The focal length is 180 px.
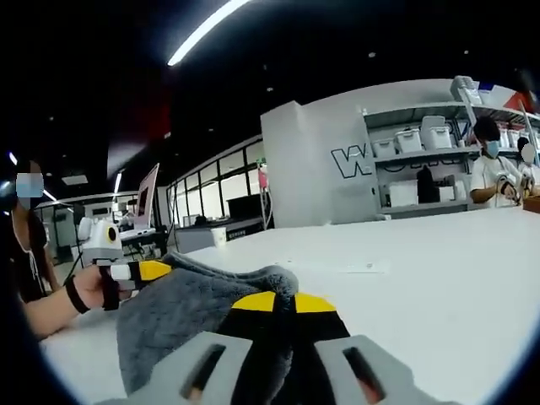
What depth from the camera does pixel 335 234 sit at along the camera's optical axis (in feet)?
2.35

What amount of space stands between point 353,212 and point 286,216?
1.01 meters

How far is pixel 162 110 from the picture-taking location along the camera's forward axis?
1.476 feet

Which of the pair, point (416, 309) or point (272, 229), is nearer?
point (416, 309)

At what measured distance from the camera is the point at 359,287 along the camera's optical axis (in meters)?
0.25

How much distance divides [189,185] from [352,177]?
509.9 cm

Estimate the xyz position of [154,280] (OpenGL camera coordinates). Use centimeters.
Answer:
(-16.2, -9.0, -17.5)

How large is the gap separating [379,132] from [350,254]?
2.34 metres

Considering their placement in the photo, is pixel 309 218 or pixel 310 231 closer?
pixel 310 231

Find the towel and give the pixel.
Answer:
[181, 312]

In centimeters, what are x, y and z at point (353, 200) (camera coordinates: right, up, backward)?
(104.7, 15.1, -242.0)

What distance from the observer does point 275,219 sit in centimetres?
285.7

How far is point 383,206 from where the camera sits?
77.40 inches

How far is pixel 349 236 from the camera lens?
2.019 ft

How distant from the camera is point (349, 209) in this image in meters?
2.46

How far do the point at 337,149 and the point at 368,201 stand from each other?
34.70 inches

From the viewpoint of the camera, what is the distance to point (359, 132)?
2.25 m

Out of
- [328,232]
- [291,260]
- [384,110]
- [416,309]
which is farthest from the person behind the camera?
[384,110]
